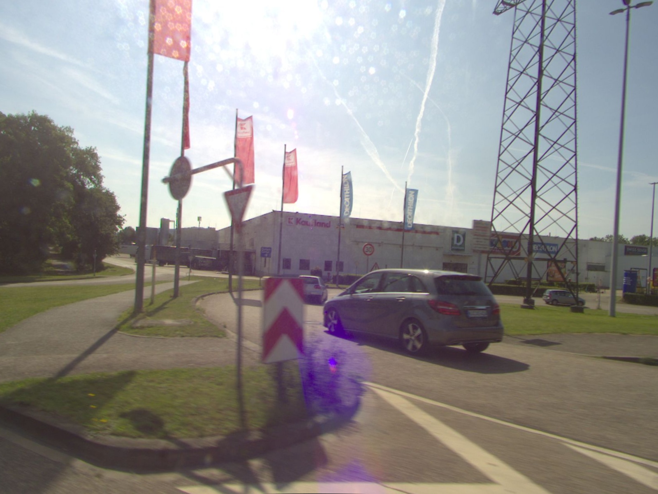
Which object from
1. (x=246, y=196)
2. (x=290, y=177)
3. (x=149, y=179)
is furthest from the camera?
(x=290, y=177)

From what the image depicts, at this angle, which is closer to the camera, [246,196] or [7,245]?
[246,196]

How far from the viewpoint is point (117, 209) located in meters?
62.6

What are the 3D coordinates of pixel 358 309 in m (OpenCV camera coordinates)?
(0.63, 1.29, 8.61)

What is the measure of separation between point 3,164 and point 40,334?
1609 inches

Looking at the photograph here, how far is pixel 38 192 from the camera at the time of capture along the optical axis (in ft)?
127

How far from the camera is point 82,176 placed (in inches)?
2000

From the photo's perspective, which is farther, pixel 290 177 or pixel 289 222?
pixel 289 222

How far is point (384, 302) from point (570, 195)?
31.3m

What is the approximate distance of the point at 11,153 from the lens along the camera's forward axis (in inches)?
1459

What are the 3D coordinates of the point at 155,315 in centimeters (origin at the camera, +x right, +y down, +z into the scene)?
(-472, 180, 1073)

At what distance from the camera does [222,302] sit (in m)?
18.5

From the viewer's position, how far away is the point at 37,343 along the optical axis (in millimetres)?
7438

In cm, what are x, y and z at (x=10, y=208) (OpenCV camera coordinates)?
(-3047, -349, 3747)

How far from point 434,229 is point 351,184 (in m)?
34.2

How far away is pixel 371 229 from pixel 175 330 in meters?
59.0

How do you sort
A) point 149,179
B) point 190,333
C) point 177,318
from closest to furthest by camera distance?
point 190,333 < point 177,318 < point 149,179

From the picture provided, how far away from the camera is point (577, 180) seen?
107ft

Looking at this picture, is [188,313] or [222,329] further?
[188,313]

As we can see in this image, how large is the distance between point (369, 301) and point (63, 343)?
595 cm

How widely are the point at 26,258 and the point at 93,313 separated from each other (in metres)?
36.5

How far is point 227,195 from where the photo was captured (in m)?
4.79

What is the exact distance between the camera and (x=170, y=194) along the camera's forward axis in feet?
18.6
